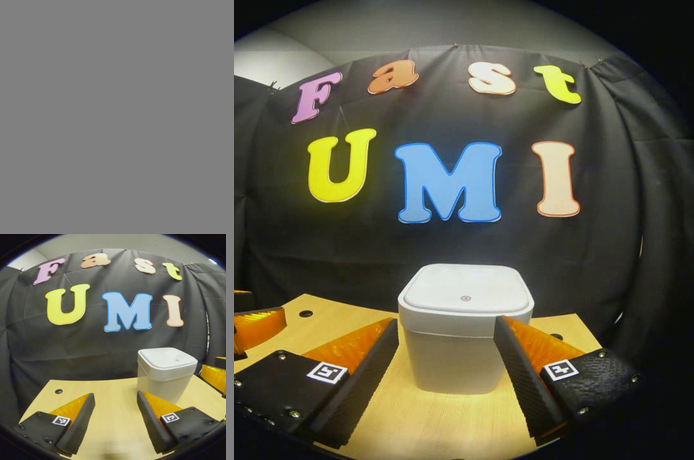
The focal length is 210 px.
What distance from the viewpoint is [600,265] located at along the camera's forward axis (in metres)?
0.656

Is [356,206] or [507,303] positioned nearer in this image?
[507,303]

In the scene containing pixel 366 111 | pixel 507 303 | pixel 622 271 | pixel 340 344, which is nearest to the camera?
pixel 340 344

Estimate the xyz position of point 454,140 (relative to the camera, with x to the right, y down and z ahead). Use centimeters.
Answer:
(-2.6, -33.2, 61.1)

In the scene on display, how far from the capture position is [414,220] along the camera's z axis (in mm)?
645

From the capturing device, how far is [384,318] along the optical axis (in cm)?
61.1

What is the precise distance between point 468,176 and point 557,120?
0.452 m

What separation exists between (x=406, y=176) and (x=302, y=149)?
487 mm

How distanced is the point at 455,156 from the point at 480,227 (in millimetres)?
275

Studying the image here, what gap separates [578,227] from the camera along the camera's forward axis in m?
0.664

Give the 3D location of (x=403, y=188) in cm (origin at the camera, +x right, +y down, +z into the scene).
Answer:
(-19.2, -15.3, 62.6)

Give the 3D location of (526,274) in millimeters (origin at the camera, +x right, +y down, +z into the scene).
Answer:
(222, 174, 679)

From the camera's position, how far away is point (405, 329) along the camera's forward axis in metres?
0.255

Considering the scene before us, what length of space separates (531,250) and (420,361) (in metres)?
0.532

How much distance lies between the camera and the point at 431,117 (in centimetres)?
59.8

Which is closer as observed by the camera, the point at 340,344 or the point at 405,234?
the point at 340,344

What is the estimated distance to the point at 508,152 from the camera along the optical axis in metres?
0.629

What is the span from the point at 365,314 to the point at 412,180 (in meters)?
0.551

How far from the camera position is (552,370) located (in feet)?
0.206

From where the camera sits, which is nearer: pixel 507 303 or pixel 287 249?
pixel 507 303

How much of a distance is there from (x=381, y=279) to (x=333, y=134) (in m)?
0.645

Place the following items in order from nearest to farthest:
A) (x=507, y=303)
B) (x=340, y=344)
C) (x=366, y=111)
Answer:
1. (x=340, y=344)
2. (x=507, y=303)
3. (x=366, y=111)

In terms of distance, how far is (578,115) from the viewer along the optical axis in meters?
0.619
